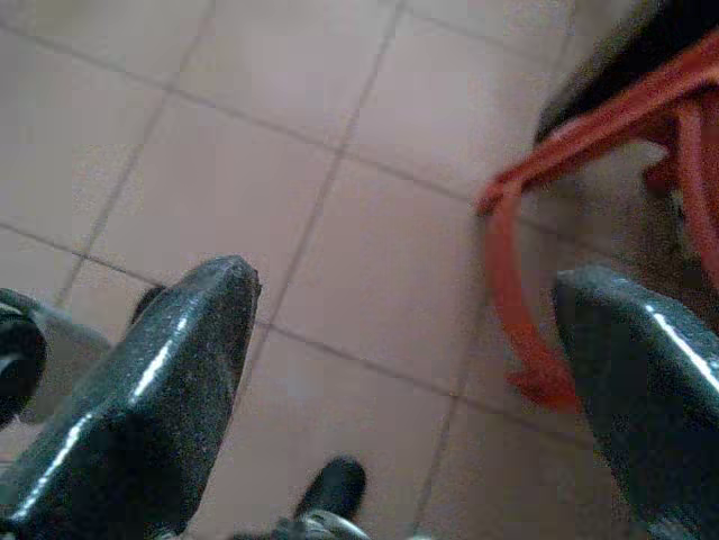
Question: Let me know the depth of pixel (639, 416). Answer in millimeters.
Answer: 71 mm

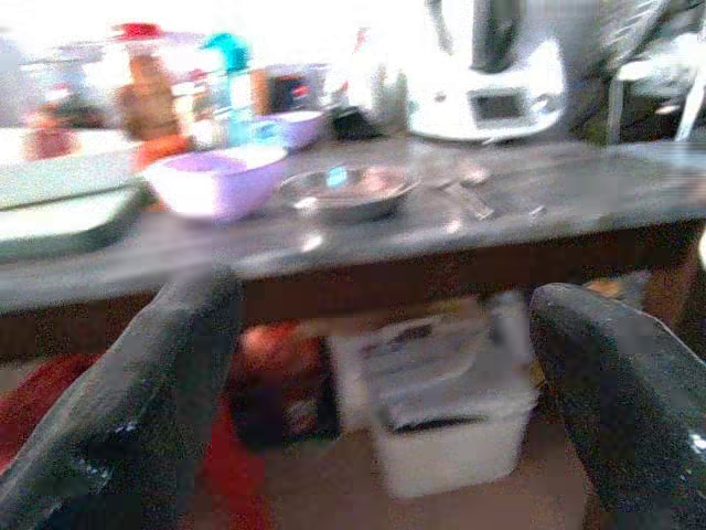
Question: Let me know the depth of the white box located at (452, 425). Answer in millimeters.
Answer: 902 mm

